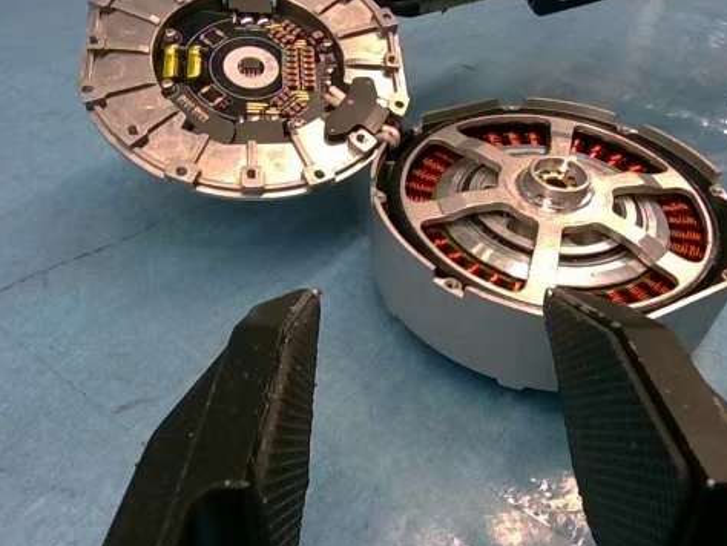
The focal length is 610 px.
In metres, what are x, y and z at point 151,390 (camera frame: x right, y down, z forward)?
(-0.051, 0.029, 0.147)

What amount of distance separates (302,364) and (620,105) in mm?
247

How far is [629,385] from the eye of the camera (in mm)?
71

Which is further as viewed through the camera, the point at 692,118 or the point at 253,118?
the point at 692,118

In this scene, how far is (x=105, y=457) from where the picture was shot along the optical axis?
0.439 ft

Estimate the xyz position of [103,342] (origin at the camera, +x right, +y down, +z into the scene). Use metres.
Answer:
(-0.067, 0.018, 0.157)

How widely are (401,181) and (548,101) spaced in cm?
6.0

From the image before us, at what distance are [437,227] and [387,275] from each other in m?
0.018

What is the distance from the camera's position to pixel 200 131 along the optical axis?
167 millimetres

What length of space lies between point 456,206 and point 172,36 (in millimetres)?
98

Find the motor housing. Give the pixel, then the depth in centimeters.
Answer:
(459, 316), 14.1 centimeters

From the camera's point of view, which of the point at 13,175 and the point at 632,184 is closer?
the point at 632,184

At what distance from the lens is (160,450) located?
67mm

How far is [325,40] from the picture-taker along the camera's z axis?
0.604ft

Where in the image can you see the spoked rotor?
(555, 181)

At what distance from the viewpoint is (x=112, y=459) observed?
0.438ft

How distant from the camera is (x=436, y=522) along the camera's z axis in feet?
0.445

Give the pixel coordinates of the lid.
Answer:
(240, 65)

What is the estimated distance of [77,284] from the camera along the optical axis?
0.172 metres

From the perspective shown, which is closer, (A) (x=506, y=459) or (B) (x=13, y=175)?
(A) (x=506, y=459)
